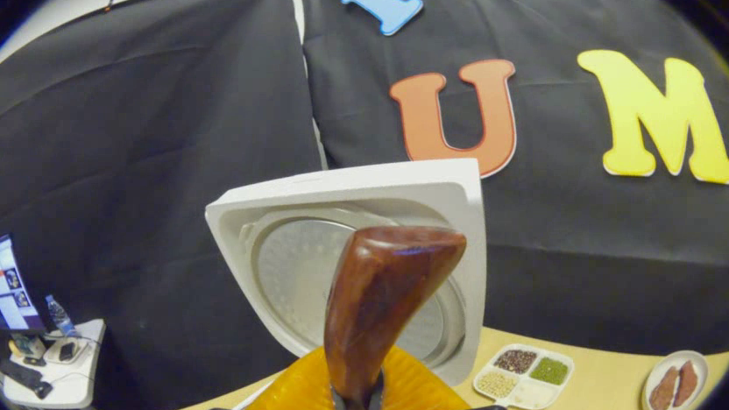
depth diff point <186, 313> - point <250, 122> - 5 inches
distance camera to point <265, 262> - 8 inches
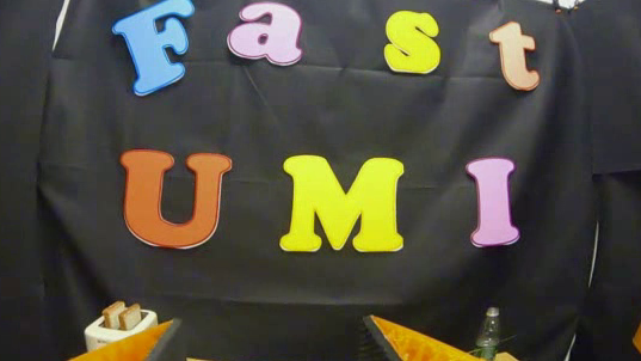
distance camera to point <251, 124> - 38 inches
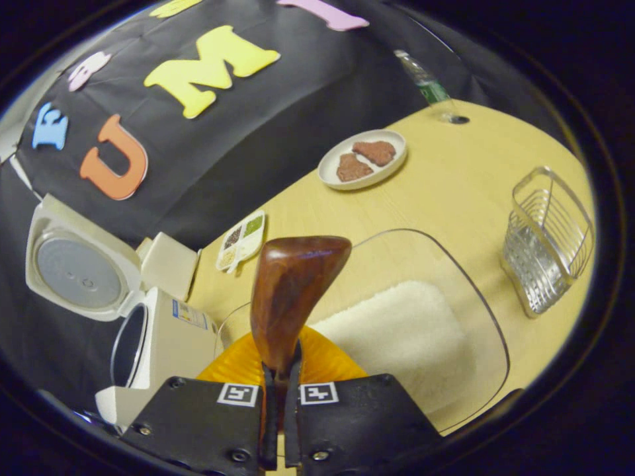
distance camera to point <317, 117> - 21 inches
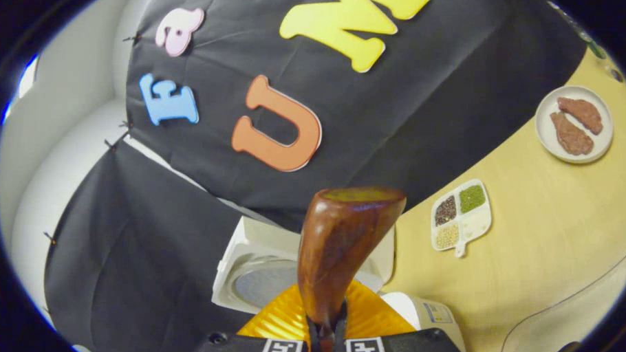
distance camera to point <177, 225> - 29 inches
